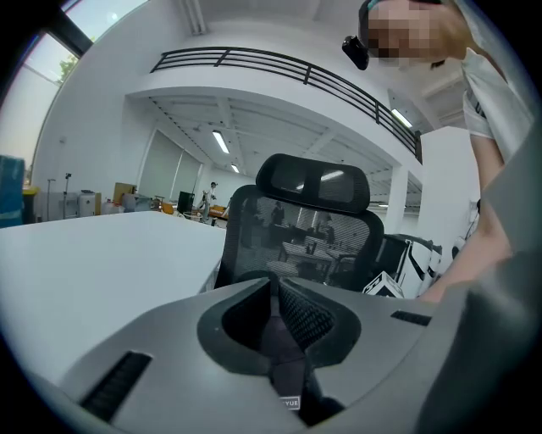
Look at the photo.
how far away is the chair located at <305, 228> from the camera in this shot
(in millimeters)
410 mm
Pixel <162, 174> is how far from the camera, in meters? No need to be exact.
3.11 m
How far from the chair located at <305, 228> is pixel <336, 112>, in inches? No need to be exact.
78 in
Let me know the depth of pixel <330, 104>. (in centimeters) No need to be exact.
137 cm
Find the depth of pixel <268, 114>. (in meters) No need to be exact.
1.95 m
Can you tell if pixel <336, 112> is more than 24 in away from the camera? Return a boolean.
True
